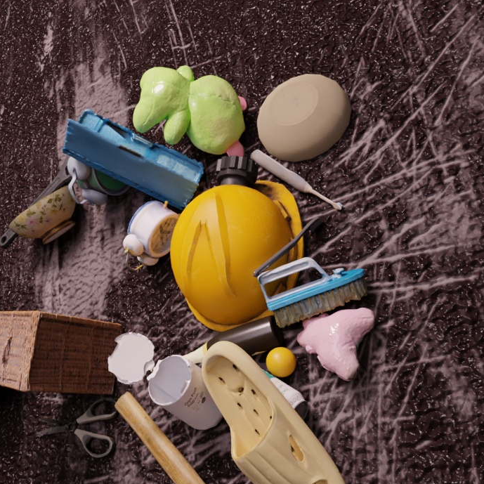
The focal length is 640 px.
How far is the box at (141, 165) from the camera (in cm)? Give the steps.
Endpoints: (67, 126), (197, 189)
Physical size ≈ 23.6 cm
Size in the image = sqrt((197 - 67)^2 + (189 - 126)^2) = 144 px
Distance = focal length * physical size / size in the image = 640 * 23.6 / 144 = 104.9 cm
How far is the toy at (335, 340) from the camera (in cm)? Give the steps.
Endpoints: (302, 323), (374, 323)
Physical size ≈ 9.5 cm
Size in the image = 374 - 302 = 72 px
Distance = focal length * physical size / size in the image = 640 * 9.5 / 72 = 84.4 cm
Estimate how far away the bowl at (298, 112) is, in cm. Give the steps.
Endpoints: (257, 118), (350, 118)
Physical size ≈ 14.8 cm
Size in the image = 350 - 257 = 93 px
Distance = focal length * physical size / size in the image = 640 * 14.8 / 93 = 101.8 cm
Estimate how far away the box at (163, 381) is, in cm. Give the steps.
Endpoints: (114, 348), (221, 415)
Physical size ≈ 17.8 cm
Size in the image = sqrt((221 - 114)^2 + (415 - 348)^2) = 126 px
Distance = focal length * physical size / size in the image = 640 * 17.8 / 126 = 90.4 cm
